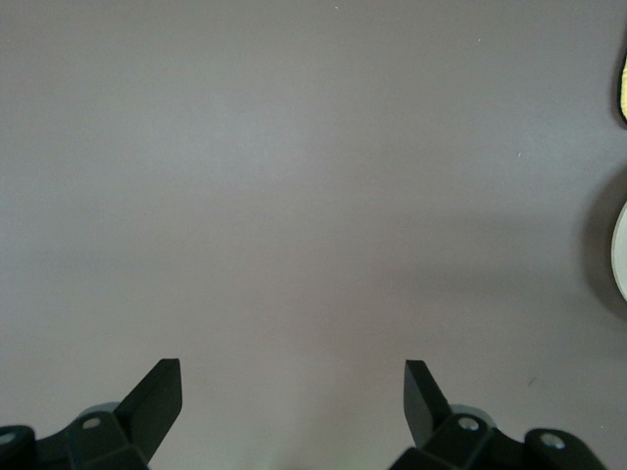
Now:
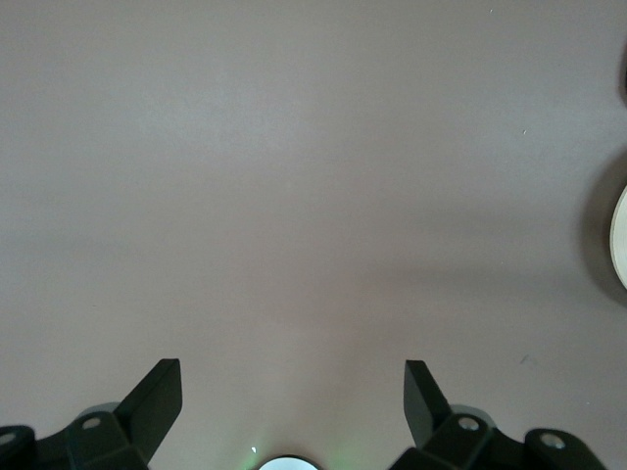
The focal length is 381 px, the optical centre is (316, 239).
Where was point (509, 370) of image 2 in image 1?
[517, 390]
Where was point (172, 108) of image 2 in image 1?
[178, 140]
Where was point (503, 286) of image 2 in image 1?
[505, 305]
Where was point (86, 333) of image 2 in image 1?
[98, 358]
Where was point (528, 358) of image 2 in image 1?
[535, 378]
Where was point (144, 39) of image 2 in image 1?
[151, 77]
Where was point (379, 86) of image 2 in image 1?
[375, 114]
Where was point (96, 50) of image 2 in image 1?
[107, 89]
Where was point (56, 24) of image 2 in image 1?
[71, 67]
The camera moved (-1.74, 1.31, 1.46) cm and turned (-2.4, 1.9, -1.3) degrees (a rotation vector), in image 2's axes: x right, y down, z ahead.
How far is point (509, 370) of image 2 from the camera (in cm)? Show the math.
Same point in image 1: (517, 390)
Lens distortion: small
Corrected for the turn = (517, 390) rotated by (2.4, -1.9, 1.3) degrees = (495, 374)
Shift in x = 495 - 509 = -14 px
Pixels from centre = 495 - 316 = 179 px
Depth = (focal length * move right - pixels from centre * move ahead) / shift = (381 * (-1.74) - 179 * 1.46) / (-14) = (-662.94 - 261.34) / (-14) = -924.28 / (-14) = 66.0 cm
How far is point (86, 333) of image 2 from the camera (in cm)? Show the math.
Same point in image 1: (98, 358)
Lens distortion: small
Corrected for the turn = (98, 358) rotated by (2.4, -1.9, 1.3) degrees = (81, 338)
Shift in x = 81 - 86 = -5 px, too small to triangulate
Depth: about 69.4 cm
